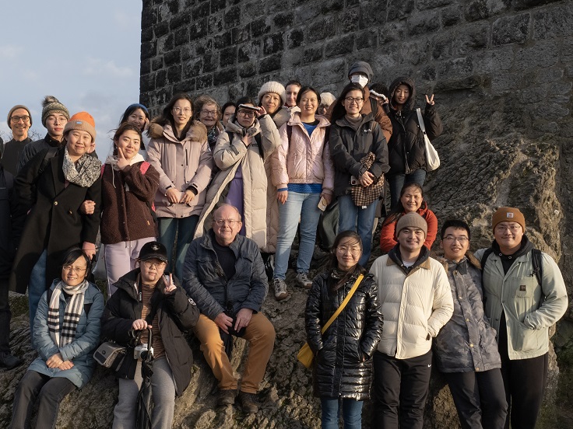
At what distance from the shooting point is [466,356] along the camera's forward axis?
13.9 feet

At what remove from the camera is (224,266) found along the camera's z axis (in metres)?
4.49

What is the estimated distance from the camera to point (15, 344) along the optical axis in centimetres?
512

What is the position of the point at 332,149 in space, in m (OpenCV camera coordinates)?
(0.38, -0.54, 5.43)

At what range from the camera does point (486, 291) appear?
4.51 metres

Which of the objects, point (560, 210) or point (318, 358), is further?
point (560, 210)

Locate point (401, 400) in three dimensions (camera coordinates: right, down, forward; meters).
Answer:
(0.75, 1.22, 4.18)

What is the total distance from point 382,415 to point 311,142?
8.03ft

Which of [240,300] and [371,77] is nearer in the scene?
[240,300]

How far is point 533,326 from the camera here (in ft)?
14.1

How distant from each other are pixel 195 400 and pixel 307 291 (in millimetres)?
1515

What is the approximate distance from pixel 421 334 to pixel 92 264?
242 cm

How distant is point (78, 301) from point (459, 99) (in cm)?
459

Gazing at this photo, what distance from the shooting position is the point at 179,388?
4.05 m

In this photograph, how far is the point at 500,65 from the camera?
6.62 m

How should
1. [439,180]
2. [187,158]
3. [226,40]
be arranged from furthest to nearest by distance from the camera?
1. [226,40]
2. [439,180]
3. [187,158]

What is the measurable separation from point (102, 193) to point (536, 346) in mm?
3248

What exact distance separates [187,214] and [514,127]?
3.39 meters

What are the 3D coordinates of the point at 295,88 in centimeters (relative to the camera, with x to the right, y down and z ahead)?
(8, -121, 626)

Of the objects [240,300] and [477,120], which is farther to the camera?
[477,120]

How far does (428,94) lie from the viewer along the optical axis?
697 cm

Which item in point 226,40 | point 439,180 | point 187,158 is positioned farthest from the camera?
point 226,40

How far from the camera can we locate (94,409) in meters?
4.15
